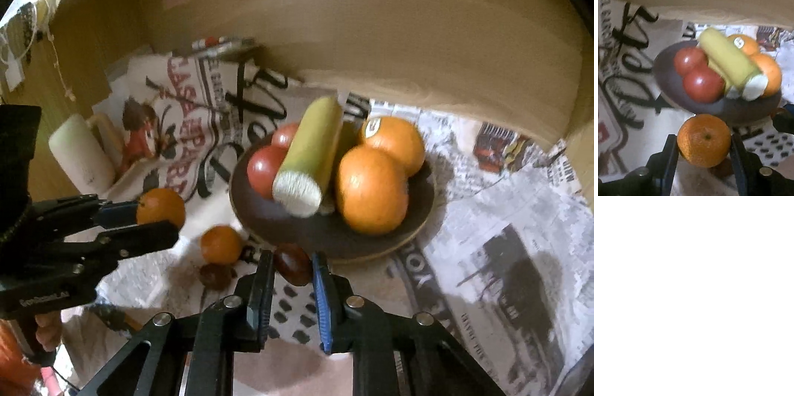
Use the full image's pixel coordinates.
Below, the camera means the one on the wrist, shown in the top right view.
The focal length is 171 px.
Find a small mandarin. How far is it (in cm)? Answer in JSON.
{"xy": [704, 140], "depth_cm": 10.2}
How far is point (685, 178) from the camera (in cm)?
15.2
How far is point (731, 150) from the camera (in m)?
0.109
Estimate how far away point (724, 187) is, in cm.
14.9
